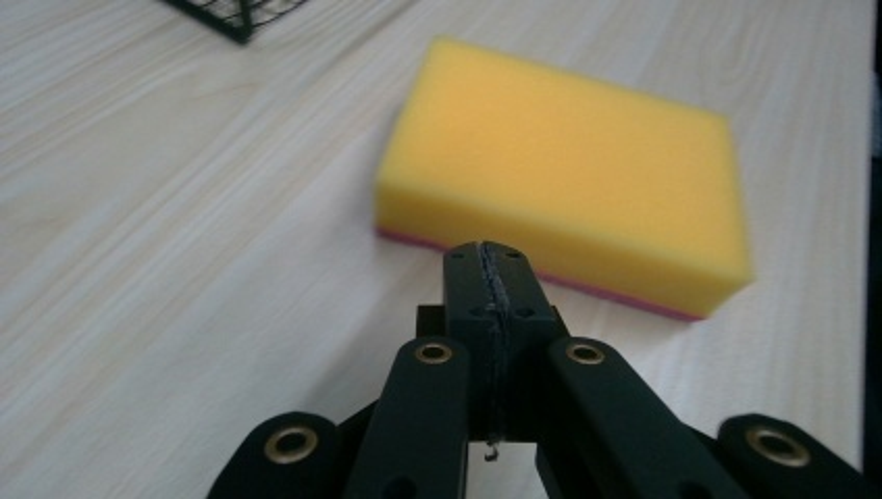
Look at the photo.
Quick question, how long is the yellow foam sponge block at 546,161? Best guess, 10.7 cm.
What's the camera's distance to the yellow foam sponge block at 546,161? The camera is 13.6 cm from the yellow foam sponge block at 546,161.
